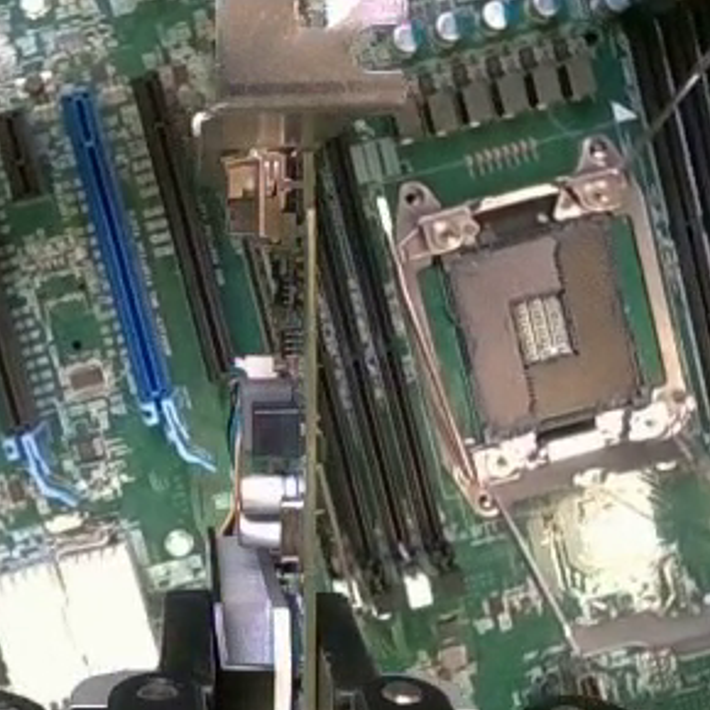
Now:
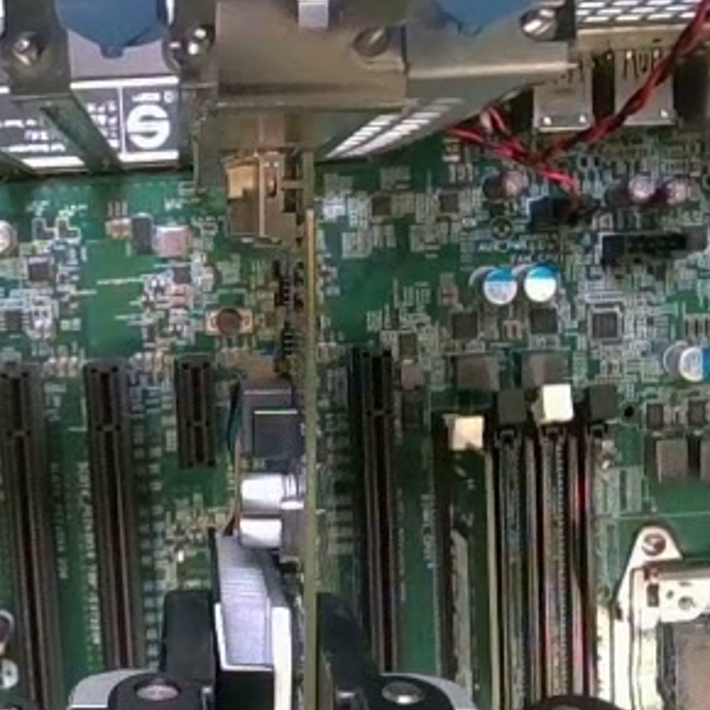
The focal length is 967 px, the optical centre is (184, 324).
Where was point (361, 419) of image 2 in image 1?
[150, 136]
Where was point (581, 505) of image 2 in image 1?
[348, 177]
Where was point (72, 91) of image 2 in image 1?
out of view
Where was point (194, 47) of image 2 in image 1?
out of view
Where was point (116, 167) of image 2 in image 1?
out of view
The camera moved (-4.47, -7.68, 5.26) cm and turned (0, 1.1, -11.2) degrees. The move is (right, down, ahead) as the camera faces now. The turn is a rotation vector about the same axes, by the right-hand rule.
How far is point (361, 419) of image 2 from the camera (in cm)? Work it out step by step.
In image 1: (150, 136)
Lens distortion: small
Corrected for the turn = (150, 136) rotated by (0, -1.1, 11.2) degrees = (169, 131)
Disparity in y = 131 - 419 = -288 px
Pixels from centre = 131 - 324 = -193 px
Depth = (focal length * move down - pixels from centre * move ahead) / disparity = (967 * (-7.68) - (-193) * 5.26) / (-288) = (-7426.56 - (-1015.18)) / (-288) = -6411.38 / (-288) = 22.3 cm
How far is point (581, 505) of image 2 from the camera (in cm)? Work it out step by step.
In image 1: (348, 177)
Lens distortion: small
Corrected for the turn = (348, 177) rotated by (0, -1.1, 11.2) degrees = (354, 210)
Disparity in y = 210 - 505 = -295 px
Pixels from centre = 210 - 324 = -114 px
Depth = (focal length * move down - pixels from centre * move ahead) / disparity = (967 * (-7.68) - (-114) * 5.26) / (-295) = (-7426.56 - (-599.64)) / (-295) = -6826.92 / (-295) = 23.1 cm
